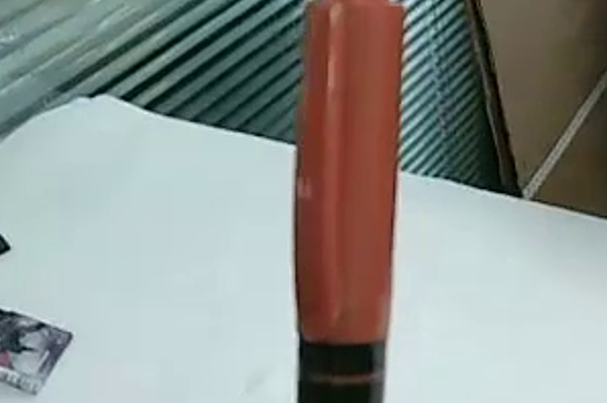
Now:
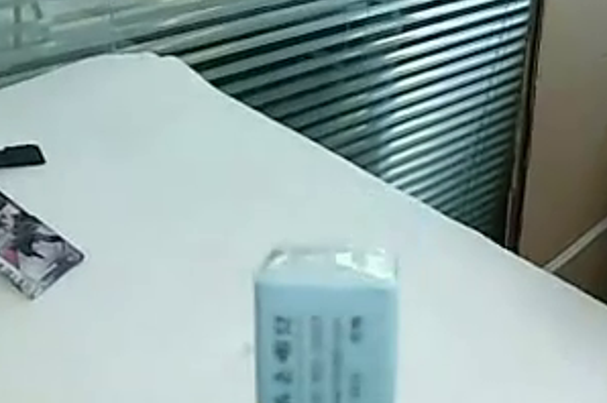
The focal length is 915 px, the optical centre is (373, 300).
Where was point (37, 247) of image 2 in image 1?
[25, 340]
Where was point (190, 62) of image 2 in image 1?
[123, 91]
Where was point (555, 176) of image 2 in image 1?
[525, 73]
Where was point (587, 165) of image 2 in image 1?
[555, 50]
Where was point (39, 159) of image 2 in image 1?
[4, 247]
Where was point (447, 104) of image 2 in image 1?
hidden
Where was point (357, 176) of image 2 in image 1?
hidden
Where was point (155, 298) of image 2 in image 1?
[152, 355]
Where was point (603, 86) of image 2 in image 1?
out of view
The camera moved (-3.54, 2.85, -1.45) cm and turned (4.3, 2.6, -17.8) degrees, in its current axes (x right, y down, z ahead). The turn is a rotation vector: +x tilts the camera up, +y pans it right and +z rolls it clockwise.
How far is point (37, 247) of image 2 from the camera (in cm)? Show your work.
In image 1: (25, 340)
Lens distortion: small
With the camera's turn undone = (25, 340) rotated by (-4.3, -2.6, 17.8) degrees = (-30, 292)
Parallax in x = -30 - 37 = -67 px
Pixels from centre = -30 - 373 = -403 px
Depth = (focal length × move right - pixels from centre × move ahead) / parallax = (915 × (-3.54) - (-403) × (-1.45)) / (-67) = (-3239.1 - 584.35) / (-67) = -3823.45 / (-67) = 57.1 cm
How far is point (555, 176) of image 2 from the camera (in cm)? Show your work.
In image 1: (525, 73)
Lens distortion: small
With the camera's turn undone = (525, 73) rotated by (-4.3, -2.6, 17.8) degrees = (532, 195)
Parallax in x = 532 - 555 = -23 px
Pixels from centre = 532 - 373 = 159 px
Depth = (focal length × move right - pixels from centre × move ahead) / parallax = (915 × (-3.54) - 159 × (-1.45)) / (-23) = (-3239.1 - (-230.55)) / (-23) = -3008.55 / (-23) = 130.8 cm
